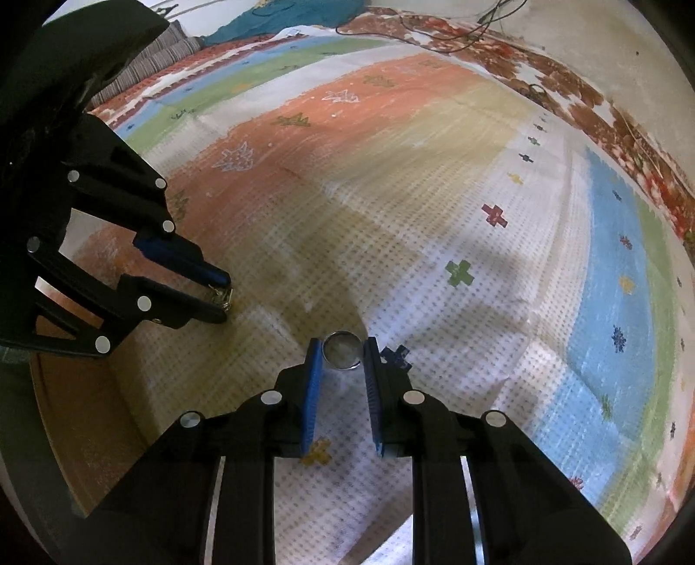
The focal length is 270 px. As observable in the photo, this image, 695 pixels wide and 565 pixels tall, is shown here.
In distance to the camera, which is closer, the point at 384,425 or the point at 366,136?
the point at 384,425

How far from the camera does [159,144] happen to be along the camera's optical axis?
0.20 m

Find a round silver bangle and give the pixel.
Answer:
(342, 356)

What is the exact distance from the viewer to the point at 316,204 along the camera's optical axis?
0.16m

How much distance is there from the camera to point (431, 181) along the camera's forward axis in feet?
0.55

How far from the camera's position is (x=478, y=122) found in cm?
21.8

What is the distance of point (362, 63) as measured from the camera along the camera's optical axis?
0.932 ft

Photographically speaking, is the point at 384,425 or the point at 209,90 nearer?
the point at 384,425

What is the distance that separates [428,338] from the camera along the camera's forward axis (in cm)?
12.2

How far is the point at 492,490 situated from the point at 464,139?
0.819ft

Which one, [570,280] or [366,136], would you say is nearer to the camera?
[570,280]

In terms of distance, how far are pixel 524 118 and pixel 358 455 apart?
39.7 centimetres

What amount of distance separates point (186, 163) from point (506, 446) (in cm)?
27.2

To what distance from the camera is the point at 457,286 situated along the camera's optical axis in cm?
13.3

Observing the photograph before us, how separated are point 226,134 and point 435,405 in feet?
0.86

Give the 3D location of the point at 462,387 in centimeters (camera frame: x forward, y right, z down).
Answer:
(11.0, 5.4, 4.8)

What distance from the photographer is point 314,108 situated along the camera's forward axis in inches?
8.68

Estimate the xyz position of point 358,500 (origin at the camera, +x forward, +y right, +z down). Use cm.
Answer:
(8.8, 0.5, 9.3)

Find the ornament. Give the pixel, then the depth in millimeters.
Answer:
(221, 297), 134 millimeters
